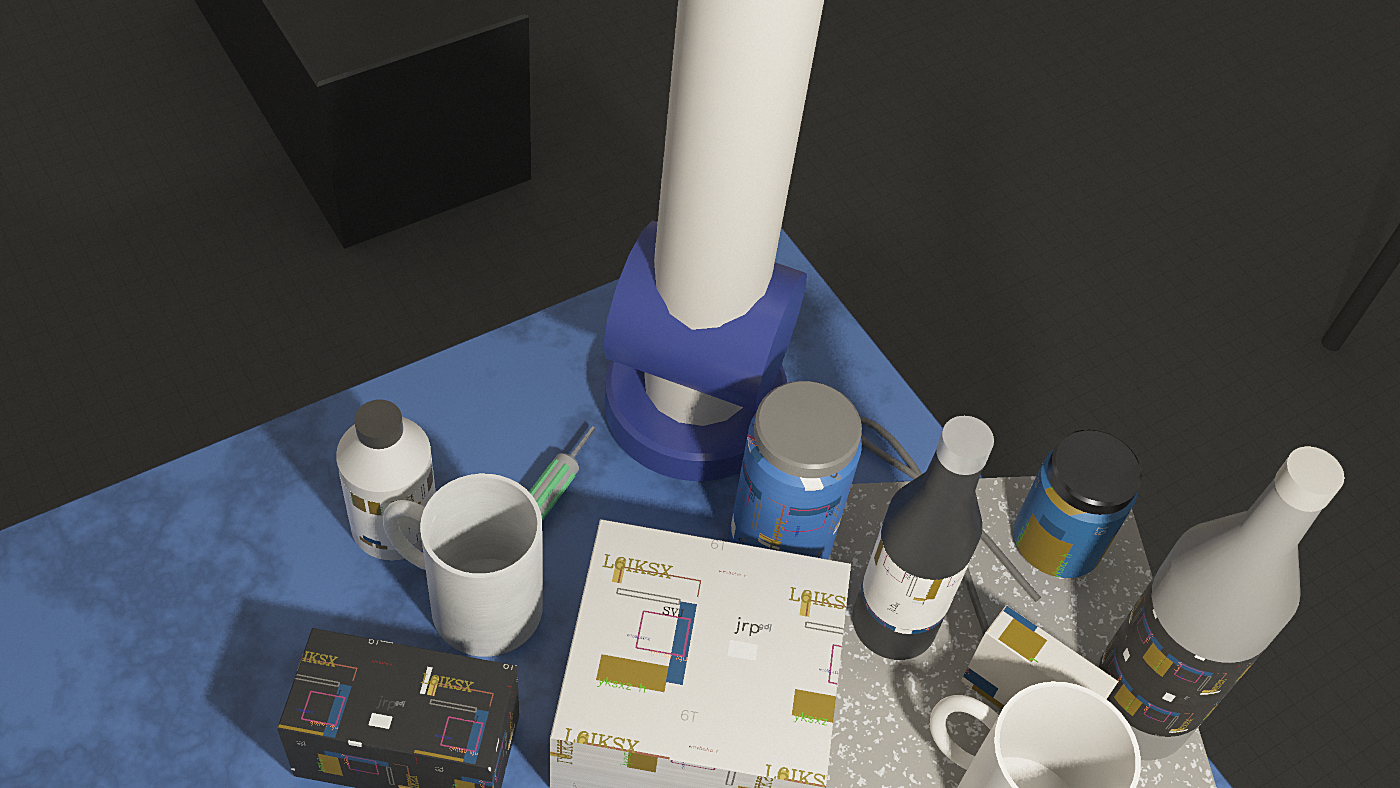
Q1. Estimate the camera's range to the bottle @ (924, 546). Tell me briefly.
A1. Looks like 0.93 meters.

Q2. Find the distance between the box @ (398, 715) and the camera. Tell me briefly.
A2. About 0.92 meters.

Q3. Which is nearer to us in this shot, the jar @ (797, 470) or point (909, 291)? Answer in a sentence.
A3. The jar @ (797, 470) is nearer the lens.

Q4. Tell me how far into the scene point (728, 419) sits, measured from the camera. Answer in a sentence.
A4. It's about 1.12 meters away.

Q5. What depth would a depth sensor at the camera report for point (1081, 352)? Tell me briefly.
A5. 2.16 meters, roughly.

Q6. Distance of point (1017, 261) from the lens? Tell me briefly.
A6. 2.25 meters or so.

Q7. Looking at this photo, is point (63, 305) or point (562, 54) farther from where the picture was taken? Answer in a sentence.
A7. The farther one is point (562, 54).

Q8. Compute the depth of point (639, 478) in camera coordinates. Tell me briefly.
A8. 1.12 meters, roughly.

